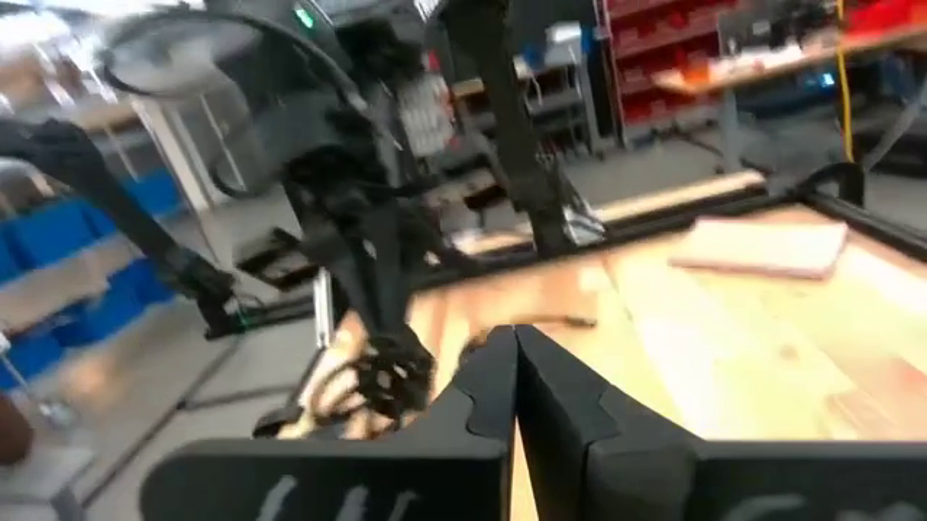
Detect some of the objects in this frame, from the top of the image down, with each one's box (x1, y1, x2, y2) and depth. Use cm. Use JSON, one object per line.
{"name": "red storage rack", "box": [598, 0, 737, 145], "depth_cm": 401.9}
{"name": "wooden desk", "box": [652, 23, 927, 172], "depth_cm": 248.3}
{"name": "orange object", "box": [682, 62, 711, 84], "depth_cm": 244.5}
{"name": "blue plastic bin", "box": [4, 200, 96, 269], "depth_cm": 291.8}
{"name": "blue plastic bin", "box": [0, 223, 23, 285], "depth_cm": 265.9}
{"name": "wooden desk", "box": [410, 233, 927, 440], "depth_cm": 43.9}
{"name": "blue plastic bin", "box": [55, 269, 143, 347], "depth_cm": 320.4}
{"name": "blue plastic bin", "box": [0, 327, 64, 391], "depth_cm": 296.2}

